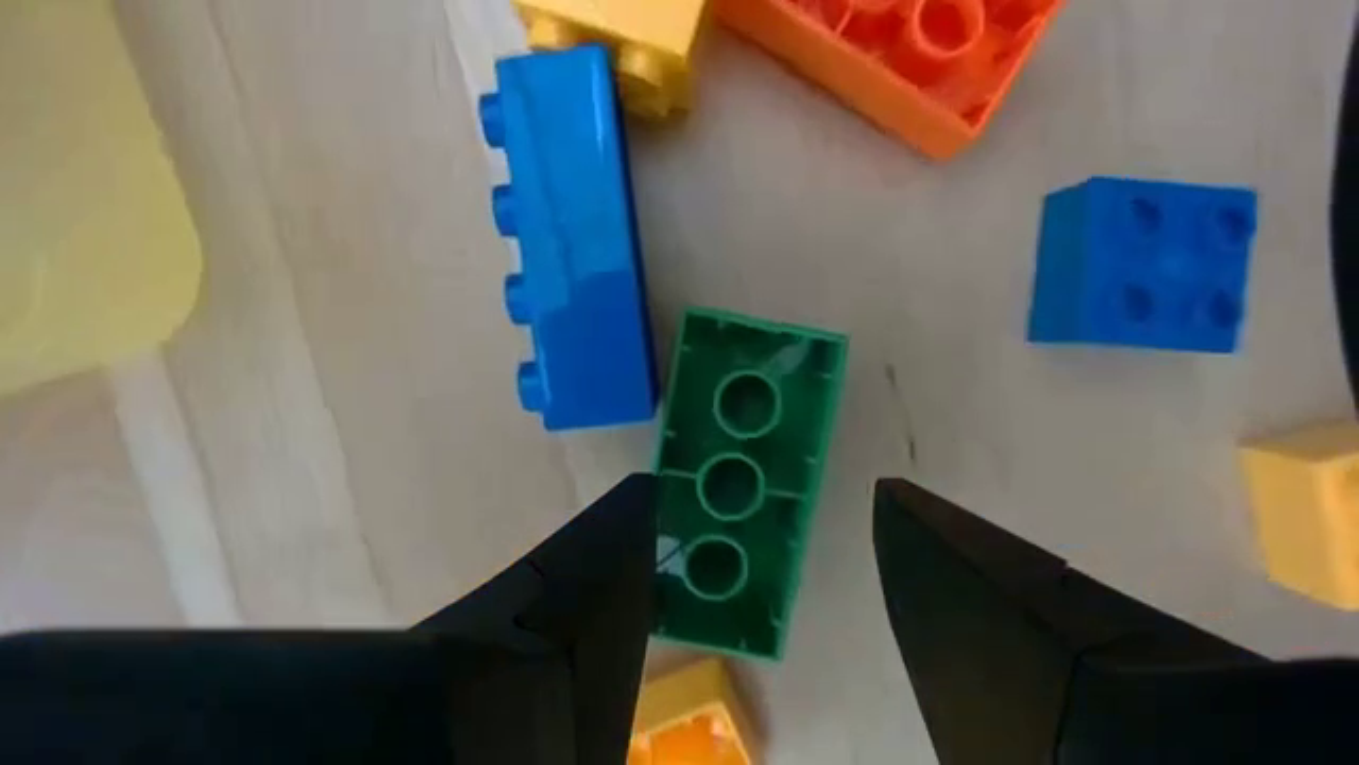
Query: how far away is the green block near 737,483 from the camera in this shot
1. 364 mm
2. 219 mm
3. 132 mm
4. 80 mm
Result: 3
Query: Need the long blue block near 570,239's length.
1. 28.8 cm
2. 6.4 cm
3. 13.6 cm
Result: 2
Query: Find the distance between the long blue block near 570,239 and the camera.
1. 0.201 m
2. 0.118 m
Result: 2
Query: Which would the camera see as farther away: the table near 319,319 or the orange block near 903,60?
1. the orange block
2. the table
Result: 2
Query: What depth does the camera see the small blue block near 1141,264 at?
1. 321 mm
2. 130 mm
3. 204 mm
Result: 2
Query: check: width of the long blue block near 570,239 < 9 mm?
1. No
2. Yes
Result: 1
